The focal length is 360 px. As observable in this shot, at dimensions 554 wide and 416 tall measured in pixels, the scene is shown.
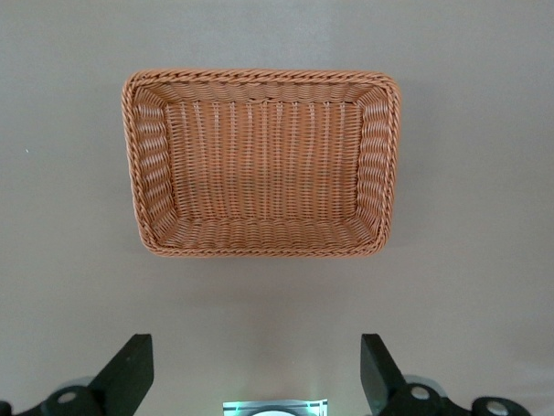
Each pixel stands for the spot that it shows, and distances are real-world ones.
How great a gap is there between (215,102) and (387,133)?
232 millimetres

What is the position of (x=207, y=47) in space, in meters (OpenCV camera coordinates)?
(-0.093, -0.214, 0.470)

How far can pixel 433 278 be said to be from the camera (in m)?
0.576

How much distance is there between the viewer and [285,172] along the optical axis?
51.7cm

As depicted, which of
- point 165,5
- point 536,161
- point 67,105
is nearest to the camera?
point 165,5

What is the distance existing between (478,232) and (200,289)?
452 mm

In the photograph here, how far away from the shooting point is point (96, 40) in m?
0.466

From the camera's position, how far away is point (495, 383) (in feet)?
2.103

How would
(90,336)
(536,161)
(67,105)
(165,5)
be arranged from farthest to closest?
(90,336), (536,161), (67,105), (165,5)

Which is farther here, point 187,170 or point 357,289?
point 357,289

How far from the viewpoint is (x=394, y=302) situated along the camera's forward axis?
0.588 metres

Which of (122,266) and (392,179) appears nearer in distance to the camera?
(392,179)

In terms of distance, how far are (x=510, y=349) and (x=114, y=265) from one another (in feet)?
2.274

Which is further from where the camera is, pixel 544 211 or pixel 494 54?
pixel 544 211

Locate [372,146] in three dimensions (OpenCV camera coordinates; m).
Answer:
(0.131, -0.084, 0.484)

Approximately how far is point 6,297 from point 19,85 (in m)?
0.338

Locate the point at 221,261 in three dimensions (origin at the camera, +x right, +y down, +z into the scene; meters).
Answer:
(-0.087, 0.084, 0.561)

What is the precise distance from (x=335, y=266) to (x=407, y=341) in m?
0.197

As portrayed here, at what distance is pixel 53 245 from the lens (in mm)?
549

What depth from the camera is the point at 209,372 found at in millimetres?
623

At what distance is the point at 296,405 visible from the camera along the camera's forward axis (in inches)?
25.52

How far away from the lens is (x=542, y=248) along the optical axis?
0.563m

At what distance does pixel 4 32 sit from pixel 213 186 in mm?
333
